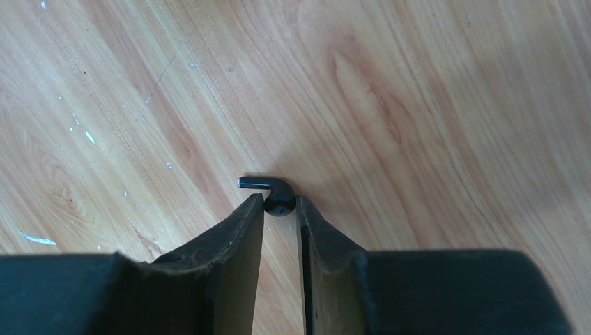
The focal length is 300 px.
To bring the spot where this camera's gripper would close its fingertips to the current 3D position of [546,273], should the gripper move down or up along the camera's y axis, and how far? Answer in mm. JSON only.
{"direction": "down", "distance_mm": 30}

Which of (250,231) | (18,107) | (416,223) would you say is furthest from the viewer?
(18,107)

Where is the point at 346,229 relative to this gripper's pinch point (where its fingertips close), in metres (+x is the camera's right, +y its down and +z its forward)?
(0.033, 0.014, 0.001)

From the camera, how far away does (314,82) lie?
13.1 centimetres

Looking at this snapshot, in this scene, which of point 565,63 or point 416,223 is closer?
point 565,63

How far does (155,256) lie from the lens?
0.628 feet

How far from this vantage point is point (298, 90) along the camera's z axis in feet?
0.441

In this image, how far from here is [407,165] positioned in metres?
0.132

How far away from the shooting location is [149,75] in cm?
15.1

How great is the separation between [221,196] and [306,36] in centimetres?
9.2

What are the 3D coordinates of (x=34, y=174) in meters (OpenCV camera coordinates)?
(-0.172, 0.006, 0.197)

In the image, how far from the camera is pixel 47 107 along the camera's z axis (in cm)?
17.6

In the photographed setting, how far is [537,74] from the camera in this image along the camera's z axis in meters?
0.109

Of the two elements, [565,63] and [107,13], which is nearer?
[565,63]

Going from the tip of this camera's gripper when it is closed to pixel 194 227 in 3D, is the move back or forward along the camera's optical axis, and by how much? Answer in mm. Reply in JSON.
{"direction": "forward", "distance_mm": 26}

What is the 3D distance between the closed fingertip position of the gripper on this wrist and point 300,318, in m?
0.078

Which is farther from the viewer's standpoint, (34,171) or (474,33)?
(34,171)

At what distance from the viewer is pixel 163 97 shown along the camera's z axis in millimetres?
153

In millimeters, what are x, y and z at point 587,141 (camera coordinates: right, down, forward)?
(112, -9, 112)

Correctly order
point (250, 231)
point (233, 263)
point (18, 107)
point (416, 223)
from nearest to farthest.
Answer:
point (233, 263) → point (250, 231) → point (416, 223) → point (18, 107)

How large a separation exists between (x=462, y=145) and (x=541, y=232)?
0.051m

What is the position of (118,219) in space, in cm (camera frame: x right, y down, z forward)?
(-11.2, 3.4, 19.0)

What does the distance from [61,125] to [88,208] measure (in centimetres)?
5.4

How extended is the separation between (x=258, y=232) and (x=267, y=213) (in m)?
0.034

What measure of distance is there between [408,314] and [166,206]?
170 mm

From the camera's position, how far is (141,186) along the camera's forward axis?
176 millimetres

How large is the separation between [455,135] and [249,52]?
96mm
